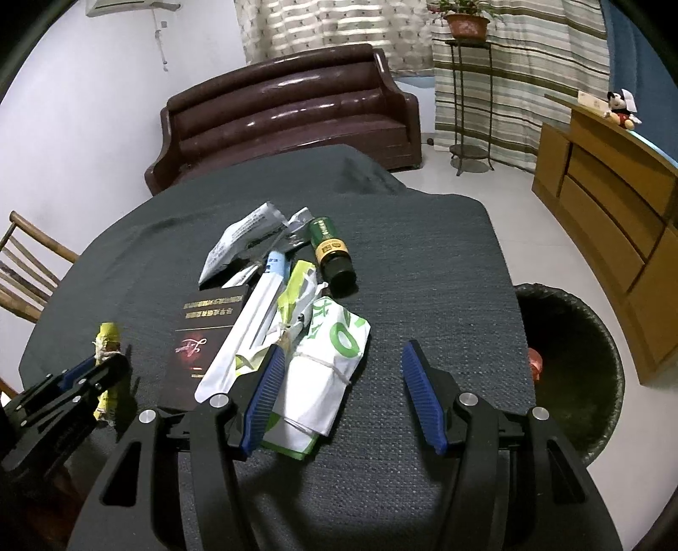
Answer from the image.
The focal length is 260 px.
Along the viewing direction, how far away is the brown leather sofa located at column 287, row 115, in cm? I'd say 159.2 cm.
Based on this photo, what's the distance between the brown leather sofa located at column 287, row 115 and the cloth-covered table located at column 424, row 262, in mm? Somewhere around 1928 mm.
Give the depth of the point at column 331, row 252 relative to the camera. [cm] It's roughly 17.7 cm from the lens.
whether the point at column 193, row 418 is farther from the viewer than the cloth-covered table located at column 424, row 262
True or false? False
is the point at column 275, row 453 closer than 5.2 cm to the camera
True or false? False
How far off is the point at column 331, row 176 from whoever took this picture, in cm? 37.4 cm or so.
